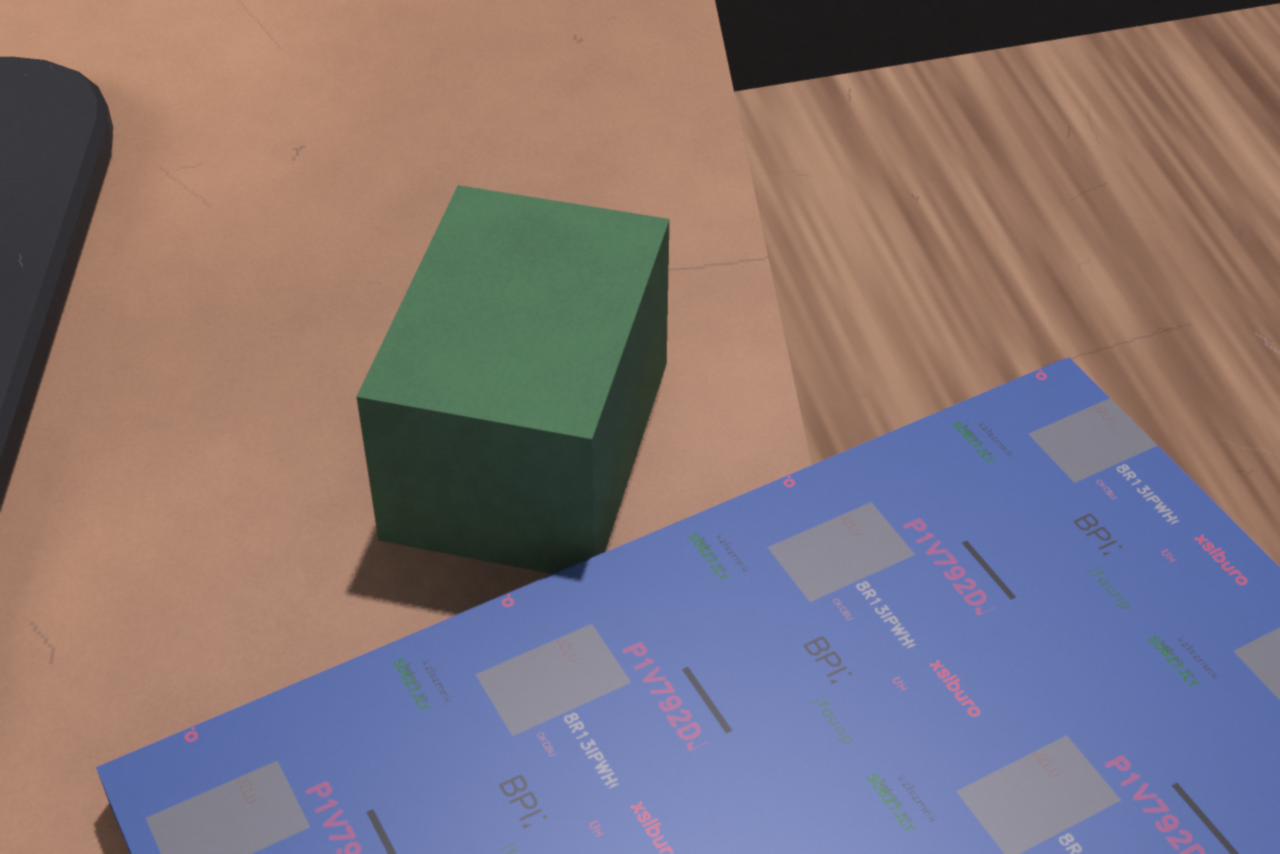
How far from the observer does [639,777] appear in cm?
30.1

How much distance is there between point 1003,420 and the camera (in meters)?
0.356

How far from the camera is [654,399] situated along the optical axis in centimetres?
37.4

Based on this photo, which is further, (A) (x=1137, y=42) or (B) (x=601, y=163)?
(A) (x=1137, y=42)

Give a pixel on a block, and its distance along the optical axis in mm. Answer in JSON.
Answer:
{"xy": [517, 380], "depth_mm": 325}

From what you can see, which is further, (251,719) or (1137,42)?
(1137,42)

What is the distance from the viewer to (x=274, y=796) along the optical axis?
0.980 feet

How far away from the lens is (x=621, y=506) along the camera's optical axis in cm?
35.6

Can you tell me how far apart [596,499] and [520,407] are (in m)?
0.022

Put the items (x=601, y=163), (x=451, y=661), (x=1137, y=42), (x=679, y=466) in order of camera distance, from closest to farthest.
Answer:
(x=451, y=661), (x=679, y=466), (x=601, y=163), (x=1137, y=42)

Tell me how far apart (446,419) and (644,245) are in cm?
5.5

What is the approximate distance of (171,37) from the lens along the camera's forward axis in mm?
459

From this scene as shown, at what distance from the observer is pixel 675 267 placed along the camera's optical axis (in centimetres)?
40.2

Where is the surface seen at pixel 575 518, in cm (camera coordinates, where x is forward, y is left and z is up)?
(33.2, 1.1, -1.6)

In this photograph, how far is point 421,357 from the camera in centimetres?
32.8

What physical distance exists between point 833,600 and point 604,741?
1.92 inches

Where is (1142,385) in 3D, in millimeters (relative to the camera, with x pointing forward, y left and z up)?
(379, -101, 8)

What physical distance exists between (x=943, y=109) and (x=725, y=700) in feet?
0.606
